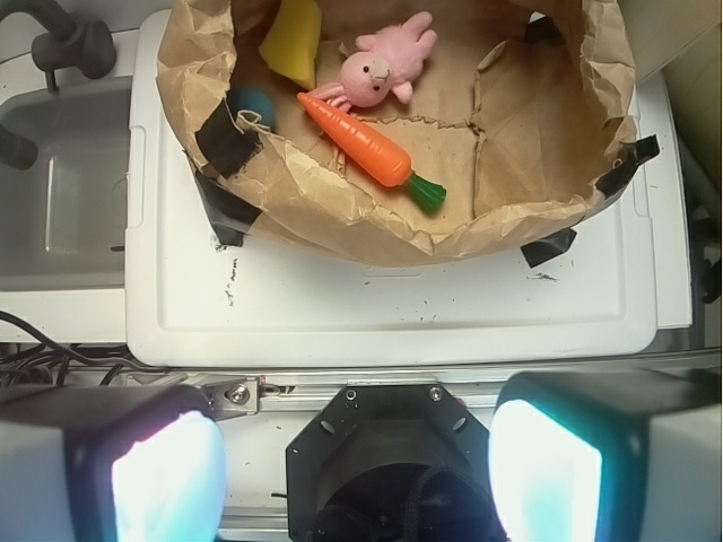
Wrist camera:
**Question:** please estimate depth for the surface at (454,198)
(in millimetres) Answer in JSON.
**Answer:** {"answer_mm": 287}

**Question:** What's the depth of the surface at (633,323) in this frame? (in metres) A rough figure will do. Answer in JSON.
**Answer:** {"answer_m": 0.28}

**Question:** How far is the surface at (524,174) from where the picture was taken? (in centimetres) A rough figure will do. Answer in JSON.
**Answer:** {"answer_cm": 28}

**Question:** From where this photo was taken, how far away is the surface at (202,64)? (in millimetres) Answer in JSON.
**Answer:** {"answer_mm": 185}

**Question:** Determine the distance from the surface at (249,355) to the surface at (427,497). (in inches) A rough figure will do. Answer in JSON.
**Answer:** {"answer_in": 6}

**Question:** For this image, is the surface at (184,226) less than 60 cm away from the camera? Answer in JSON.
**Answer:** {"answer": true}

